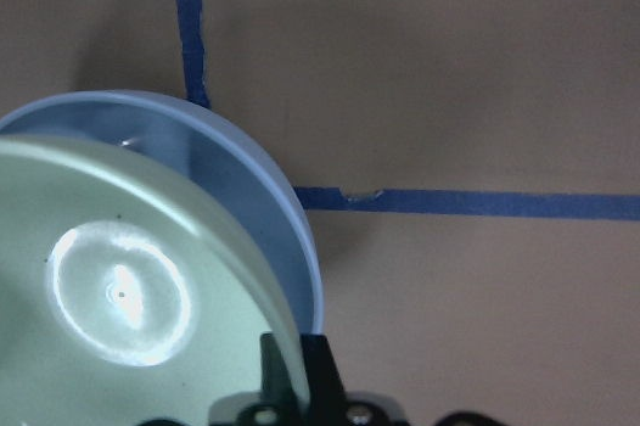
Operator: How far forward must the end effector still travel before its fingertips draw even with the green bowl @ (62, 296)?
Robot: about 3.6cm
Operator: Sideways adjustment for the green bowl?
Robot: 7.8cm to the left
